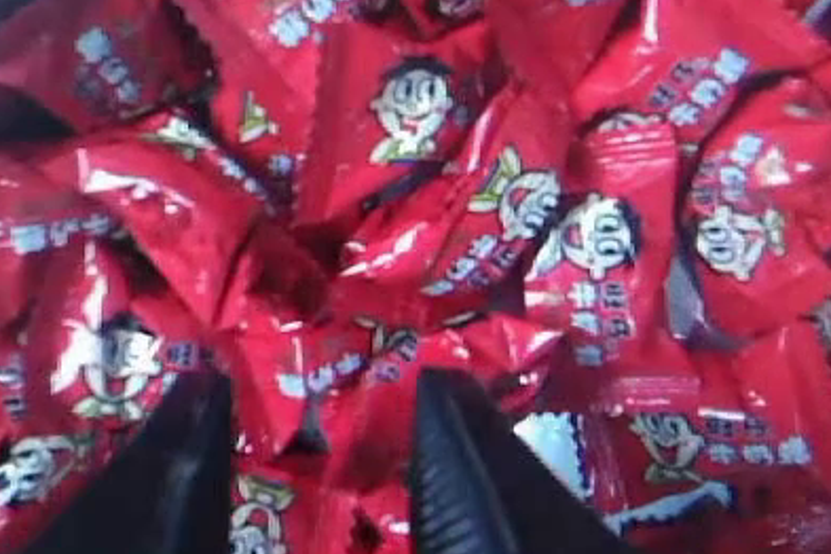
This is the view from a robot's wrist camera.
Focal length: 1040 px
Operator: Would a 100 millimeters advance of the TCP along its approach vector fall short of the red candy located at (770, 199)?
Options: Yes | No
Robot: No
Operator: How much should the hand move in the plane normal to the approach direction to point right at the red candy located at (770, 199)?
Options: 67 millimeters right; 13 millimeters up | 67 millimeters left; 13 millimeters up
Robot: 67 millimeters right; 13 millimeters up
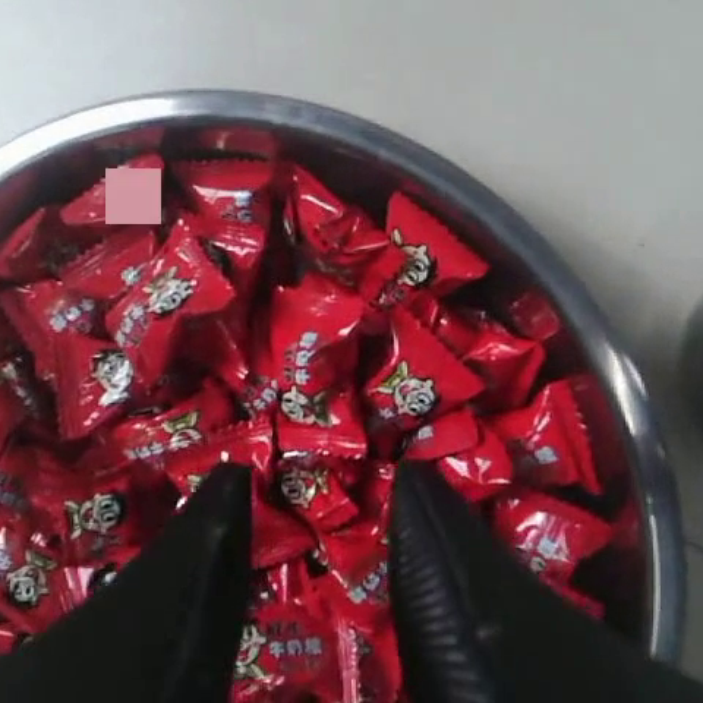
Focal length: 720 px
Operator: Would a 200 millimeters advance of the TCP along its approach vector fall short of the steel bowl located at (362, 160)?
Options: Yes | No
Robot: No
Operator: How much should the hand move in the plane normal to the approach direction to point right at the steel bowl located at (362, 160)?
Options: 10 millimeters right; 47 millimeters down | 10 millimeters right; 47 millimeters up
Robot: 10 millimeters right; 47 millimeters up
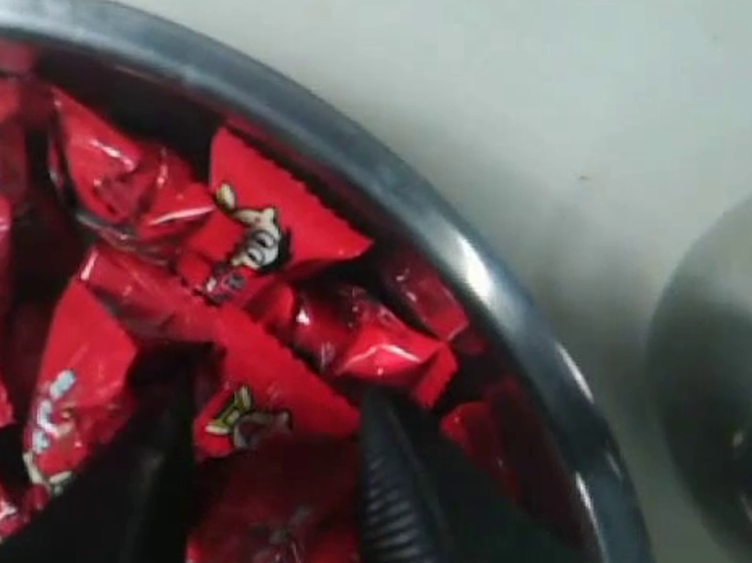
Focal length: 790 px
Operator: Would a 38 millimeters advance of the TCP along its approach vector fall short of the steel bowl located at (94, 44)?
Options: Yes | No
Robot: No
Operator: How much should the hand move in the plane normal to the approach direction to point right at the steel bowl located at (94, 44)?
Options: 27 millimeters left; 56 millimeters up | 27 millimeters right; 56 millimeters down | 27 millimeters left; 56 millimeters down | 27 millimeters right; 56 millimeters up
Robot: 27 millimeters left; 56 millimeters up
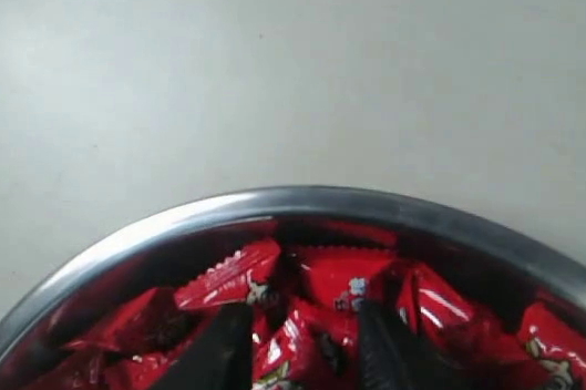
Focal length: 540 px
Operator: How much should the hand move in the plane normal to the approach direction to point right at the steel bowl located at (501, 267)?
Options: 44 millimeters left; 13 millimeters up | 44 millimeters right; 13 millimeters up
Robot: 44 millimeters right; 13 millimeters up
